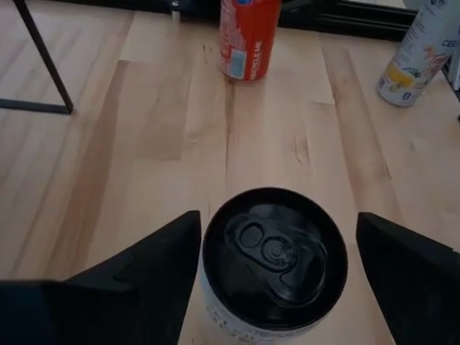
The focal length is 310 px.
1. Estimate the gripper-frame move that brings the fingertips to the slim can at <447, 17>. A rough figure will do.
18 centimetres right, 10 centimetres up and 26 centimetres forward
2. Is the black-topped can at <274, 263> less than 3.9 centimetres away from the gripper tips or not? (yes/no)
yes
